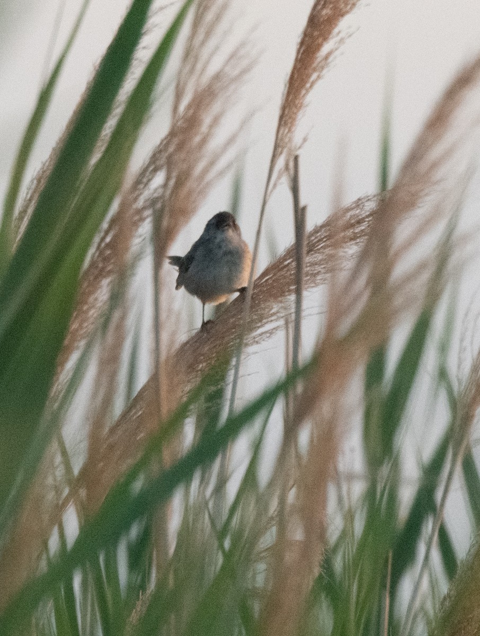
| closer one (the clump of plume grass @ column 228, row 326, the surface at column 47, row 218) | surface at column 47, row 218 |
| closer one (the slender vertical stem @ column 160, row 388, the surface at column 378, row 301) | surface at column 378, row 301 |
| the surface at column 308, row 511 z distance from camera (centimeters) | 75 |
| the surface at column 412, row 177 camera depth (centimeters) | 81 |
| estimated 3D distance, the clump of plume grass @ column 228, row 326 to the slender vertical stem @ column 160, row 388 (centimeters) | 17 |
